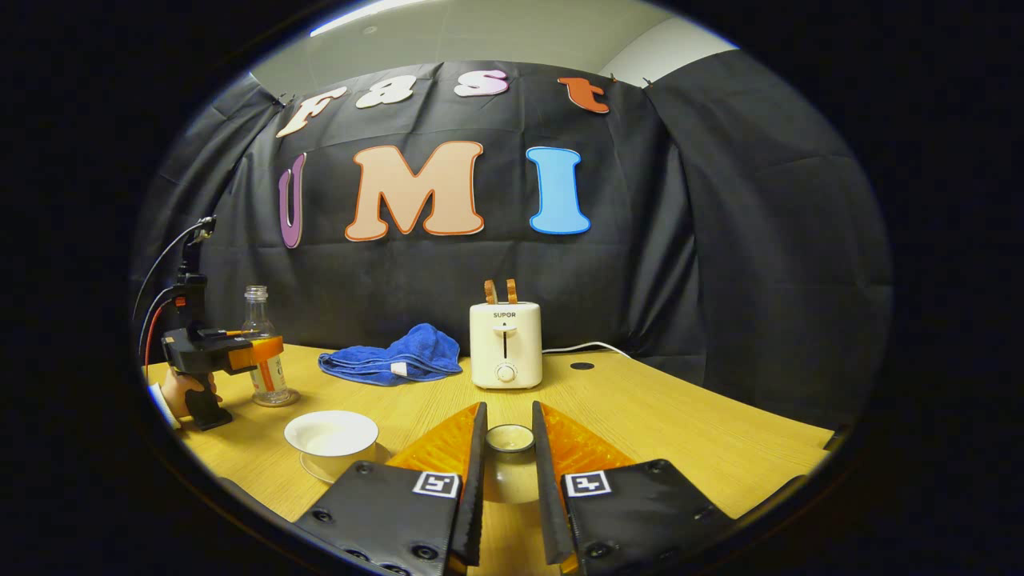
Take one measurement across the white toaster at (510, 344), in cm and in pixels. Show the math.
True size ≈ 12.9 cm
Edge pixels: (470, 346), (541, 344)
Apparent size = sqrt((541 - 470)^2 + (346 - 344)^2) = 71 px
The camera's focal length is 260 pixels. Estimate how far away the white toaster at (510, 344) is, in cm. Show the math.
Distance from the camera = focal length * true size / apparent size = 260 * 12.9 / 71 = 47.2 cm
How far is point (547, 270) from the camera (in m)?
0.680
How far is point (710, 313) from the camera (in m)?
0.545
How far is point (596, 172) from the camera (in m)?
0.677
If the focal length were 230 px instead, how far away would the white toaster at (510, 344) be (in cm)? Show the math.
Distance from the camera = focal length * true size / apparent size = 230 * 12.9 / 71 = 41.8 cm
